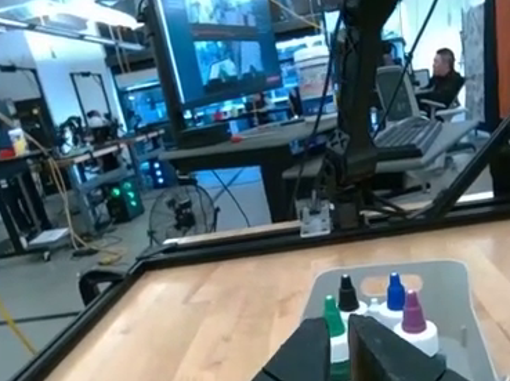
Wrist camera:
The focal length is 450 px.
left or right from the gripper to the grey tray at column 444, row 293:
right
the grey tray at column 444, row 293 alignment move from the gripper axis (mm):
right: 132, down: 127
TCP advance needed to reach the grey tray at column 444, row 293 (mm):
285
